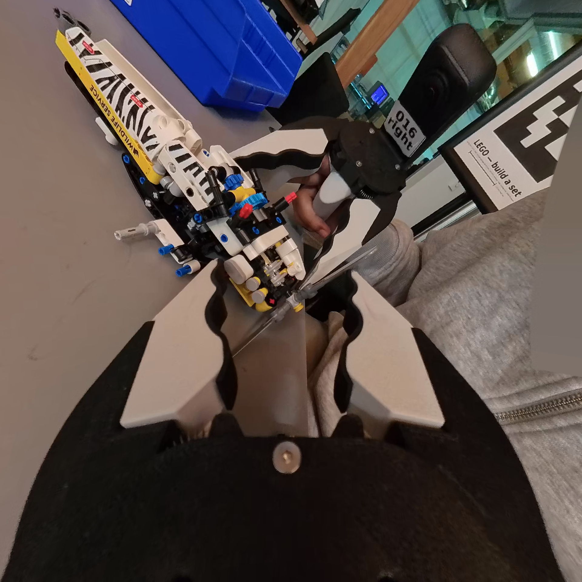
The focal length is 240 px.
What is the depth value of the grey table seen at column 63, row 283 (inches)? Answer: From the lens, the grey table seen at column 63, row 283 is about 4.5 inches away.
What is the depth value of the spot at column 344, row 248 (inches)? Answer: From the lens, the spot at column 344, row 248 is about 7.5 inches away.
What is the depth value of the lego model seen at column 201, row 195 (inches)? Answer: From the lens, the lego model seen at column 201, row 195 is about 5.4 inches away.
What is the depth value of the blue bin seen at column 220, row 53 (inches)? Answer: From the lens, the blue bin seen at column 220, row 53 is about 10.3 inches away.
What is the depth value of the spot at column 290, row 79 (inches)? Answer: From the lens, the spot at column 290, row 79 is about 16.3 inches away.
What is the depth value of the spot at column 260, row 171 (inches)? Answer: From the lens, the spot at column 260, row 171 is about 8.2 inches away.
